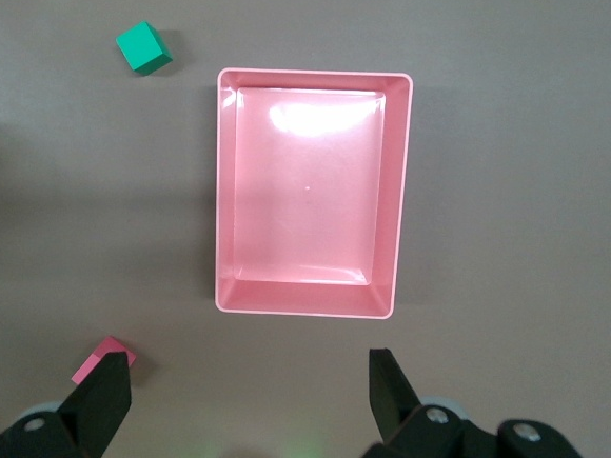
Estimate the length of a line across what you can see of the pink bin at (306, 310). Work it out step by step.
Real span ≈ 32.6 cm
Edge pixels: (307, 314), (315, 72)
Span in pixels = √((315 − 307)² + (314 − 72)²) = 242 px
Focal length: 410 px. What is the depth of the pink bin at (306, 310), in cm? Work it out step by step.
Distance from the camera = focal length × real span / span in pixels = 410 × 32.6 / 242 = 55.2 cm
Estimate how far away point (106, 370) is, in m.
0.133
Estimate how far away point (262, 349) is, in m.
0.671
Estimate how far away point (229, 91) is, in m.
0.562
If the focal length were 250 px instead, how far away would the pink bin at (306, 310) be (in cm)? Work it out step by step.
Distance from the camera = focal length × real span / span in pixels = 250 × 32.6 / 242 = 33.7 cm
